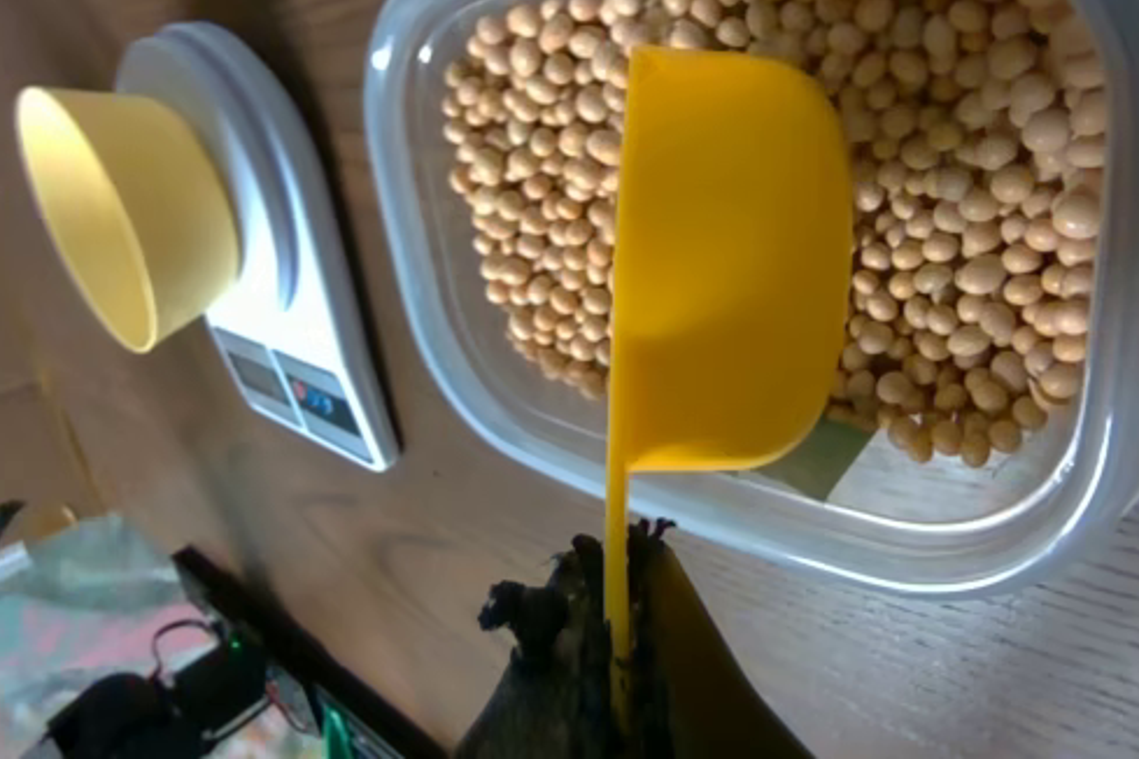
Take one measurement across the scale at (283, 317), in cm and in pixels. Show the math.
True span ≈ 21.9 cm
Opposite edges: (178, 24), (346, 454)
Span in pixels = √((346 - 178)² + (454 - 24)²) = 462 px
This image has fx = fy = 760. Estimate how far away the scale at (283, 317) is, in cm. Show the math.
Depth = focal length · true span / span in pixels = 760 · 21.9 / 462 = 36.0 cm
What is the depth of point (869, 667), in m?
0.24
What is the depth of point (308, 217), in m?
0.33
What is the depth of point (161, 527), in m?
0.85
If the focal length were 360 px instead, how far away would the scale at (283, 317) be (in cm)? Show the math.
Depth = focal length · true span / span in pixels = 360 · 21.9 / 462 = 17.1 cm
